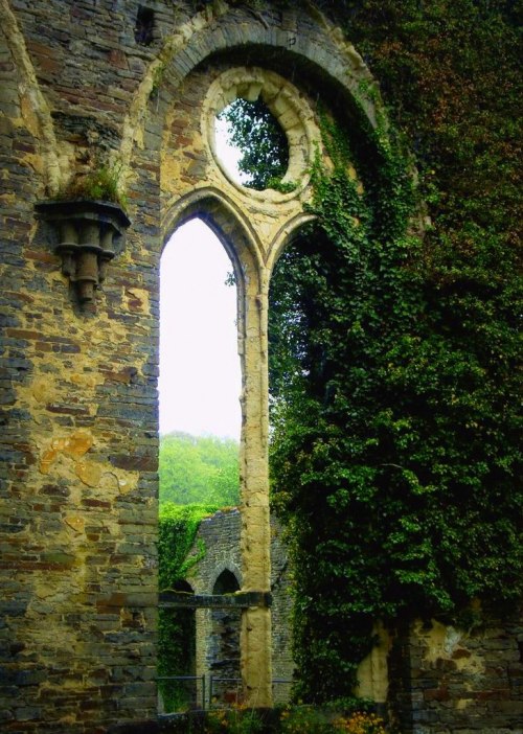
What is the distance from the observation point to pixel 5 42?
8.43 meters

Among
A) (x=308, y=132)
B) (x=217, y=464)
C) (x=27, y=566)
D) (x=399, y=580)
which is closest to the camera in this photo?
(x=27, y=566)

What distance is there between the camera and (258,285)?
33.4 ft

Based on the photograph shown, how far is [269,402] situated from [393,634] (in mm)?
2961

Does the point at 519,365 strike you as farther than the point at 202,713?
Yes

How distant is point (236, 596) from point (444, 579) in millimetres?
2186

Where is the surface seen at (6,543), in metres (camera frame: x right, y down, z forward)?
(-2.03, 1.41, 7.33)

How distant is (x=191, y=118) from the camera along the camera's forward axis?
10266mm

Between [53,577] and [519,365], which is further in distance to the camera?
[519,365]

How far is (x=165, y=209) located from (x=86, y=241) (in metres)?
1.70

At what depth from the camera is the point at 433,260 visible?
1061 cm

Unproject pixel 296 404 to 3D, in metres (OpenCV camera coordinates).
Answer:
(0.41, 0.43, 10.74)

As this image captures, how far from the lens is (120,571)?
25.5 ft

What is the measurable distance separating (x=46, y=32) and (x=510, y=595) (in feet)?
23.9

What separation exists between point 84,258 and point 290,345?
3.53 metres

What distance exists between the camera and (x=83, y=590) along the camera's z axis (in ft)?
24.8

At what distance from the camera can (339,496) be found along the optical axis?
967 centimetres

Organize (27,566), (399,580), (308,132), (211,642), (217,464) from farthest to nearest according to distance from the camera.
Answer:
(217,464) → (211,642) → (308,132) → (399,580) → (27,566)

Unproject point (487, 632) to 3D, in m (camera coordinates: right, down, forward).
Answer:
(2.40, 2.81, 9.73)

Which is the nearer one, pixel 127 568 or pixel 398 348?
pixel 127 568

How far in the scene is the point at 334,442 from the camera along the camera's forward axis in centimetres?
997

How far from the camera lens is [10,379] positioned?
303 inches

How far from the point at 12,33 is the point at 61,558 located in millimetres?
4787
